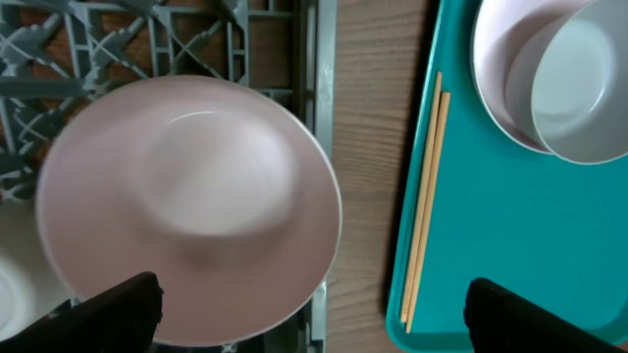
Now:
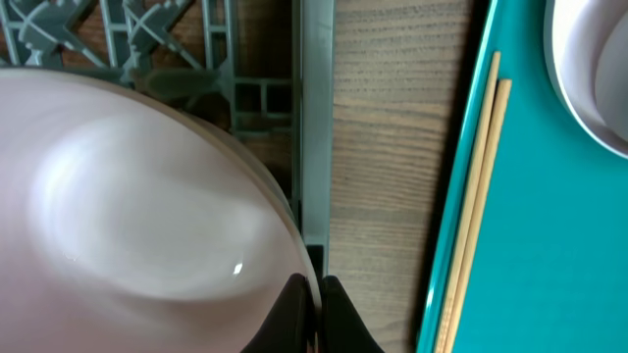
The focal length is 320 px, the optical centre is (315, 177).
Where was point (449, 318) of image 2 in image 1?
[412, 281]
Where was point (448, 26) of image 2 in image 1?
[405, 53]
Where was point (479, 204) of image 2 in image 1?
[431, 185]
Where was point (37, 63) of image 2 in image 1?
[95, 76]
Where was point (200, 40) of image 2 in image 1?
[221, 60]
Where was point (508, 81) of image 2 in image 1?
[448, 93]
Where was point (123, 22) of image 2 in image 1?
[165, 46]
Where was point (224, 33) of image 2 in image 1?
[242, 56]
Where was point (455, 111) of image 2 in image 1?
[412, 115]
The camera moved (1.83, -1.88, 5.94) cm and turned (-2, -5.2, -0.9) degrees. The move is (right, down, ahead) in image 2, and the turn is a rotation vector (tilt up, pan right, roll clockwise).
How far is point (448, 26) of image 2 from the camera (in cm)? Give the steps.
In image 1: (405, 53)
Lens distortion: small
With the camera's turn undone = (405, 53) rotated by (2, 5.2, 0.9) degrees = (441, 38)
Parallax in y = 38 - 26 = 12 px
Pixels from centre = 38 - 177 = -139 px
Depth = (focal length * move down - pixels from centre * move ahead) / parallax = (320 * (-1.88) - (-139) * 5.94) / 12 = (-601.6 - (-825.66)) / 12 = 224.06 / 12 = 18.7 cm
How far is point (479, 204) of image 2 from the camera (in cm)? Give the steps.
In image 1: (431, 185)
Lens distortion: small
With the camera's turn undone = (431, 185) rotated by (2, 5.2, 0.9) degrees = (465, 176)
Parallax in y = 176 - 204 = -28 px
Pixels from centre = 176 - 177 = -1 px
Depth = (focal length * move down - pixels from centre * move ahead) / parallax = (320 * (-1.88) - (-1) * 5.94) / (-28) = (-601.6 - (-5.94)) / (-28) = -595.66 / (-28) = 21.3 cm
